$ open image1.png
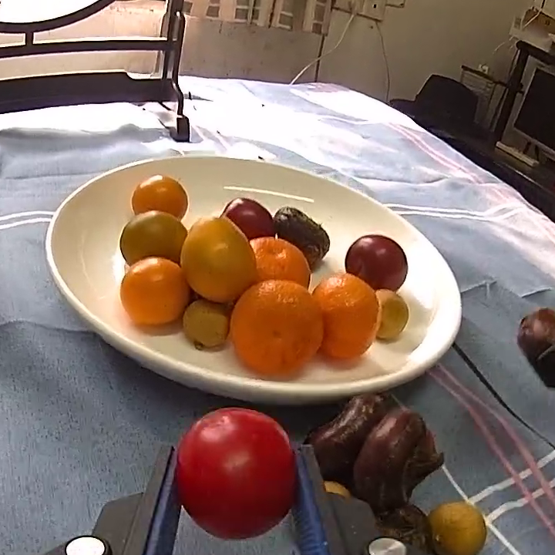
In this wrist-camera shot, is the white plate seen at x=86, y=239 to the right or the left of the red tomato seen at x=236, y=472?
left
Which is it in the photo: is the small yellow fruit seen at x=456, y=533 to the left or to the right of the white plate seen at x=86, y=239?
right
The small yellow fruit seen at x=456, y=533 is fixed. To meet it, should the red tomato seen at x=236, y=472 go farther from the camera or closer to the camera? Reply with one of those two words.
farther
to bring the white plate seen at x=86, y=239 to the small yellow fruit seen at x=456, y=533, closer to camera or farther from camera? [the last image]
closer
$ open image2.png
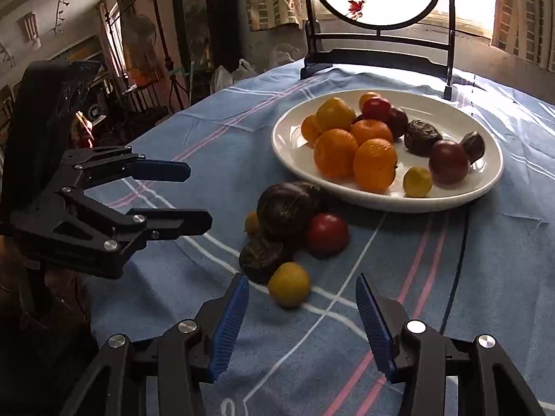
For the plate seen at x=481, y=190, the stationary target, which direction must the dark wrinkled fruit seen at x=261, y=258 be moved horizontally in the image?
right
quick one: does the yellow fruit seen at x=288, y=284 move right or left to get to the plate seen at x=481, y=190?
right
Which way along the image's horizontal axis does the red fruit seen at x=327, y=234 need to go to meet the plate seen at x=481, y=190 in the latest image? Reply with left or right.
right
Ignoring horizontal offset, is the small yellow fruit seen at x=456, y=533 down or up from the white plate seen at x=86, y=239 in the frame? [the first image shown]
down
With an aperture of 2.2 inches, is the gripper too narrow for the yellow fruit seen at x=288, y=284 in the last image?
Nope
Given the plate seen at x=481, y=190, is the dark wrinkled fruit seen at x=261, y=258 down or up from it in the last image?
down
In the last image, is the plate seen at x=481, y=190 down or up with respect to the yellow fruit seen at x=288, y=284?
up
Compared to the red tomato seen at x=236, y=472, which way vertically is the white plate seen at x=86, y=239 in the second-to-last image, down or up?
up
